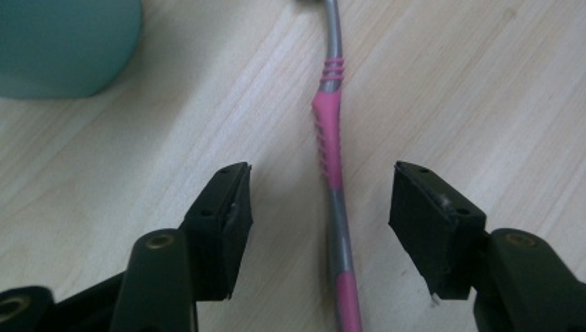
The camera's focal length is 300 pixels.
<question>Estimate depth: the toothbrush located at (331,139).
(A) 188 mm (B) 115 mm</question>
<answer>(B)</answer>
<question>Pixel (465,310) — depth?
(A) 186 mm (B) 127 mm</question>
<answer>(B)</answer>
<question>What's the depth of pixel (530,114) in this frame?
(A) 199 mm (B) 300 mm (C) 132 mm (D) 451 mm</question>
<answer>(C)</answer>
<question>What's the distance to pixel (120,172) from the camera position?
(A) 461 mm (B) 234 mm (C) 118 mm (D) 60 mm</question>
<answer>(C)</answer>
